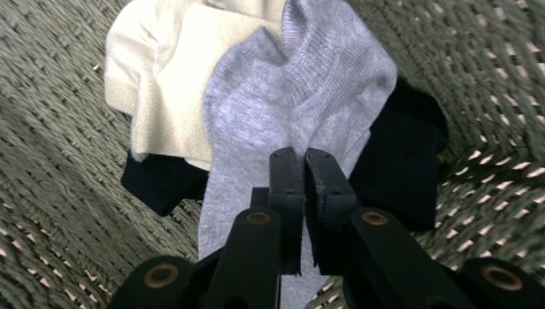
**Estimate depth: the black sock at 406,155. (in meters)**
about 0.148 m

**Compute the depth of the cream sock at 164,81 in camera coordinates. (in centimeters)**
about 14.8 cm

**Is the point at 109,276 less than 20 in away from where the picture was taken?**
yep

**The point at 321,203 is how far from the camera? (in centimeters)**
about 7.9 cm

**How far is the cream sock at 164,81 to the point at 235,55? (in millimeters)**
about 47 mm

